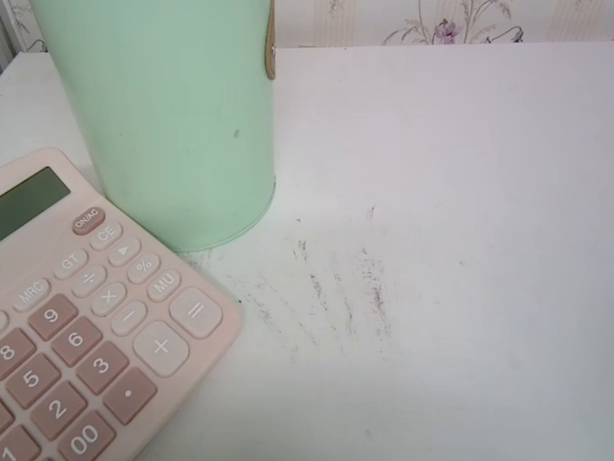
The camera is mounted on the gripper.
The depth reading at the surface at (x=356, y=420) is 18 centimeters.
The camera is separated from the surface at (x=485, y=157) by 29 centimeters.
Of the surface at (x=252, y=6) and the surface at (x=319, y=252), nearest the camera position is the surface at (x=252, y=6).
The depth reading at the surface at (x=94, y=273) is 19 centimeters.
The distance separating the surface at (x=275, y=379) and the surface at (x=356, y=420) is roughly 4 centimeters.
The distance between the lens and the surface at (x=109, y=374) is 17 centimeters.
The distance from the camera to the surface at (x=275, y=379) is 19 centimeters.
